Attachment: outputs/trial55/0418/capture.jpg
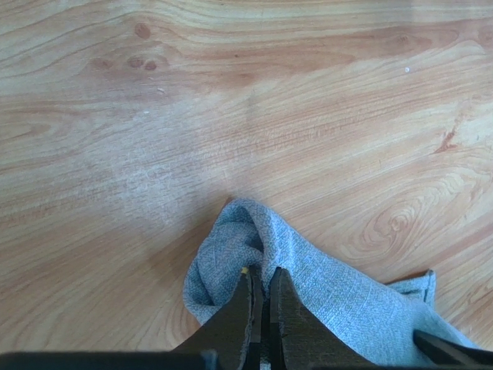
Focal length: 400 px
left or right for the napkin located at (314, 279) Right.
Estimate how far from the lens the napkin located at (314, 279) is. 17.3 centimeters.
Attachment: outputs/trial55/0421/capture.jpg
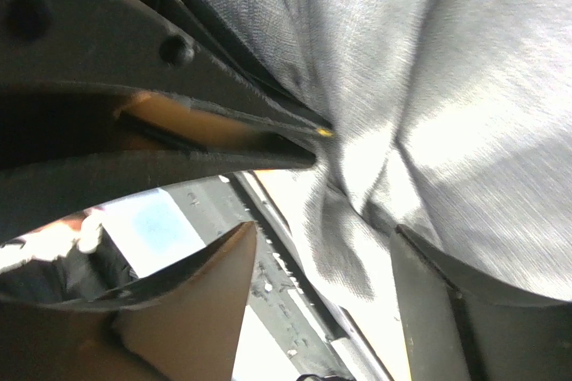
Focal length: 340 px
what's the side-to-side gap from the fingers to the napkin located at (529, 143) Right: 6.9 centimeters.
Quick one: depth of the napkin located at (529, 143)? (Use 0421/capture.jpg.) 11.2 centimeters.
